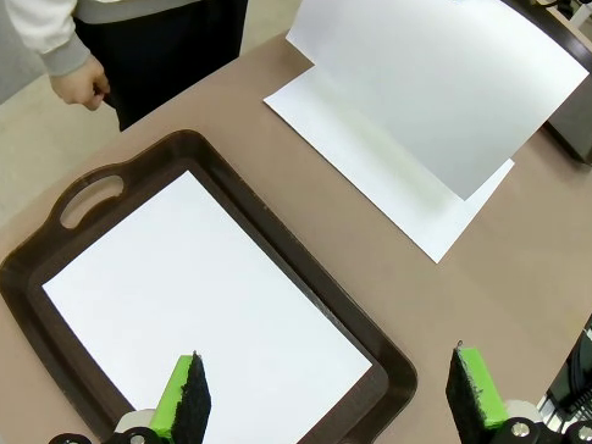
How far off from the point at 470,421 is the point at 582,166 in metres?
0.665

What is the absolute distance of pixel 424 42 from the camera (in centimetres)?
41.7

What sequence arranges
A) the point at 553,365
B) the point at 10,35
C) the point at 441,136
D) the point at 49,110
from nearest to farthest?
the point at 441,136 < the point at 553,365 < the point at 49,110 < the point at 10,35

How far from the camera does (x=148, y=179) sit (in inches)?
18.98

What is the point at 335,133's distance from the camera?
1.792 feet

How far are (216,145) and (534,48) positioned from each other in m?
0.369

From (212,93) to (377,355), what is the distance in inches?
14.71

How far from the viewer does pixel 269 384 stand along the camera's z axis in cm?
42.4

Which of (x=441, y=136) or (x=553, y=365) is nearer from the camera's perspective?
(x=441, y=136)

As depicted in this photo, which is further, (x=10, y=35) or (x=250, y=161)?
(x=10, y=35)

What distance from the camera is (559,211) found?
1.850ft

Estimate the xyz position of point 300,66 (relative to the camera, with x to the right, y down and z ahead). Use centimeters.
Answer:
(0.5, -21.3, 57.8)

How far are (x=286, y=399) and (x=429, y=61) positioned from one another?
0.376 meters

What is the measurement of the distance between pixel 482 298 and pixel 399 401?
0.171 m

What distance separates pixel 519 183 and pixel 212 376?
0.475 m

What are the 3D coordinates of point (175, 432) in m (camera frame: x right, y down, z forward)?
(-0.033, 0.056, 0.106)

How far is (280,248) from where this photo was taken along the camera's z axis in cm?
47.1

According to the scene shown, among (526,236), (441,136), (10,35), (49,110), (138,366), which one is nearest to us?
(138,366)

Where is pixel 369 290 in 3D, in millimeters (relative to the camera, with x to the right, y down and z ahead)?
(81, 77, 481)

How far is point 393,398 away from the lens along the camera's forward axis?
0.427 m

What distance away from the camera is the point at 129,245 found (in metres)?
0.452

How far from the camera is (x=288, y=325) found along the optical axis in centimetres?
44.9

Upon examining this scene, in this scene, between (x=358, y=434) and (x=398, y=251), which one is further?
(x=398, y=251)
